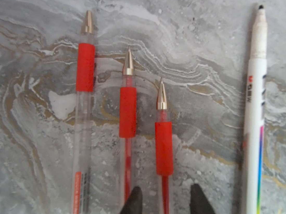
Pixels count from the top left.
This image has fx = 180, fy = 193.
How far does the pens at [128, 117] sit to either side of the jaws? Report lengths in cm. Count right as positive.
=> -2.2
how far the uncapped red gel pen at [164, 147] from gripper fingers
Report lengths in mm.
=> 24
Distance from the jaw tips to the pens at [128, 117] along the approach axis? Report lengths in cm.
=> 3.0
